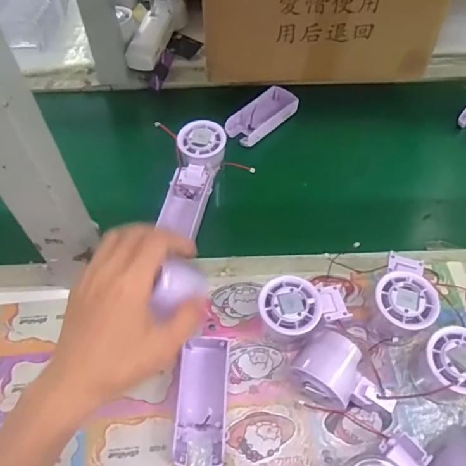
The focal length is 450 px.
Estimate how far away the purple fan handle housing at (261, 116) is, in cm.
63.8
